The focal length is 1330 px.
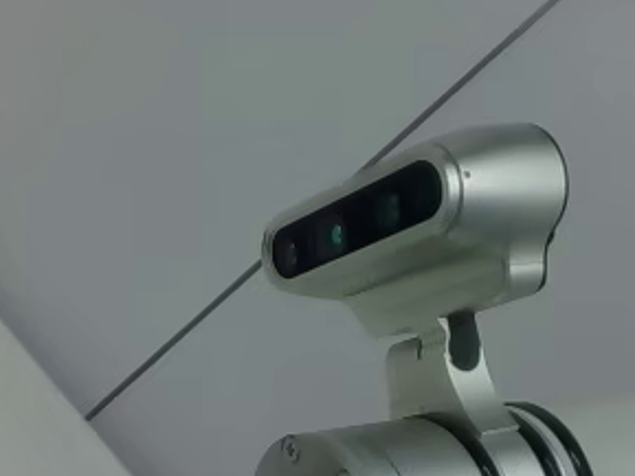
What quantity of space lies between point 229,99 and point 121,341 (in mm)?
159

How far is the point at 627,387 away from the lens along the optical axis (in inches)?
30.29

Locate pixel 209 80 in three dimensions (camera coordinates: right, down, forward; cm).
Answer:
(-6.4, -9.5, 80.2)

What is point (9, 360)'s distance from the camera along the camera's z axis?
0.743 metres

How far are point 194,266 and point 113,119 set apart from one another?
0.103m

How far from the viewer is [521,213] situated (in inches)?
14.58

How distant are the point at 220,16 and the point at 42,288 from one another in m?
0.197

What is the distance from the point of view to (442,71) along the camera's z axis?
0.784 meters

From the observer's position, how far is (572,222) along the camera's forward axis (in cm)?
77.3

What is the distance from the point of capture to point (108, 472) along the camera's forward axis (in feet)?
2.431

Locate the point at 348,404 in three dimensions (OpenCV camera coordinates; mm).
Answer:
(18, 98, 784)

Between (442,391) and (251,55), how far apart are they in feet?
1.448

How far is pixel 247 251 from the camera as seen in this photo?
2.607 feet

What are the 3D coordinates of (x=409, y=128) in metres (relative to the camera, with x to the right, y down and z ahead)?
(0.053, -0.063, 0.785)

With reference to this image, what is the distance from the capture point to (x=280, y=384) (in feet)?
2.591

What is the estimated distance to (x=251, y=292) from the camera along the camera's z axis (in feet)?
2.604

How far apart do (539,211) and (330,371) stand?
16.74 inches

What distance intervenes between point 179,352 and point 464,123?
0.214 metres
